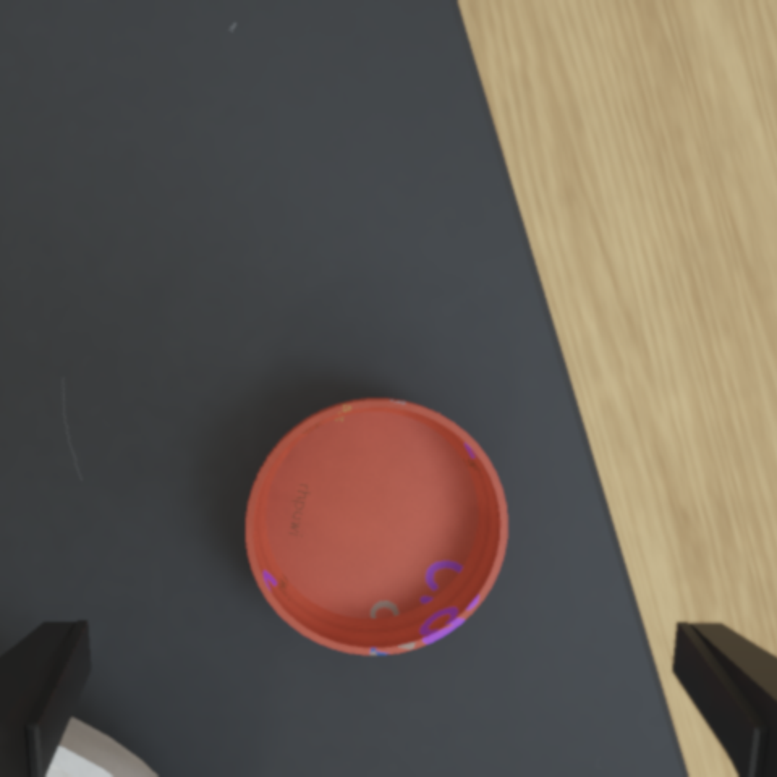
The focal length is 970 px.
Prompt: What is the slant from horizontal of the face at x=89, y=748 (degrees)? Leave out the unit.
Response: 86

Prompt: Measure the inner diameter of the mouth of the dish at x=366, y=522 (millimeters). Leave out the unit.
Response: 48

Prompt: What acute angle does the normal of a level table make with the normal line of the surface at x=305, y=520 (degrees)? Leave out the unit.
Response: 0

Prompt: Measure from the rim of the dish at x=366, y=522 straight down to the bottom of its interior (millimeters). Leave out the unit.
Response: 10

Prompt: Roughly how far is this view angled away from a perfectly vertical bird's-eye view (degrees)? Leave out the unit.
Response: 10

